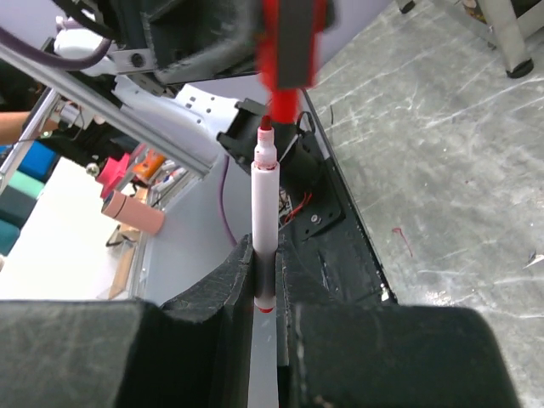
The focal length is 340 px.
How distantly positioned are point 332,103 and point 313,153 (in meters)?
0.110

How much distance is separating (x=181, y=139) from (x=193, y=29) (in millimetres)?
634

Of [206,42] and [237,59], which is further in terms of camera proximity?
[206,42]

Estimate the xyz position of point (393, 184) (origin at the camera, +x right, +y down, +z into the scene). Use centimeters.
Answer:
(13.5, -2.2, 39.4)

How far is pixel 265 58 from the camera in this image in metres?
0.085

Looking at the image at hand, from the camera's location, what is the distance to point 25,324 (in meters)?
0.033

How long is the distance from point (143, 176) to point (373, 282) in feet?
2.903

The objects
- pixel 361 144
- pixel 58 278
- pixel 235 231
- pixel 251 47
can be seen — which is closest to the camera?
pixel 251 47

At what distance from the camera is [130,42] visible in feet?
0.472

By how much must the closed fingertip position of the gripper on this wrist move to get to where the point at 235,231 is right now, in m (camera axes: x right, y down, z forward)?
(-0.069, 0.032, 0.428)

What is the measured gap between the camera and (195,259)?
632 mm

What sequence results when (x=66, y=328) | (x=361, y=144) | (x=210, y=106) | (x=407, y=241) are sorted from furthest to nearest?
(x=361, y=144) > (x=210, y=106) > (x=407, y=241) > (x=66, y=328)

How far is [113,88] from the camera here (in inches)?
18.20

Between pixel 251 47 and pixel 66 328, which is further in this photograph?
pixel 251 47

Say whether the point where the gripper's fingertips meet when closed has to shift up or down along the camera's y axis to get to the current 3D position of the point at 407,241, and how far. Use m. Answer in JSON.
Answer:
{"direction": "down", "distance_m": 0.022}

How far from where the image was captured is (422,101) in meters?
0.420

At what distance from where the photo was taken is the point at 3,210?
2.148 meters

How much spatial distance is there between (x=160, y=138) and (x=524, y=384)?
0.692m

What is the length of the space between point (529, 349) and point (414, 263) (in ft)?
0.367

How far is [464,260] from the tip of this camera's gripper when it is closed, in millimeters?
229

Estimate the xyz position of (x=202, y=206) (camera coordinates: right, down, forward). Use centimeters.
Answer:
(-16.3, 0.9, 71.5)

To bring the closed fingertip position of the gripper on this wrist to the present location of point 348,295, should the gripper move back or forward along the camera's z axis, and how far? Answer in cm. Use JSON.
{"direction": "forward", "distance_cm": 21.3}

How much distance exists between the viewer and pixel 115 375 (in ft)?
0.099

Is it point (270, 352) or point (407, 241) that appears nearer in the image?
point (270, 352)

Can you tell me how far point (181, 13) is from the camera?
127mm

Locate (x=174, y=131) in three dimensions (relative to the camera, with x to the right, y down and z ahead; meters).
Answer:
(-0.224, -0.153, 0.717)

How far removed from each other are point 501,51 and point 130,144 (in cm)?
132.7
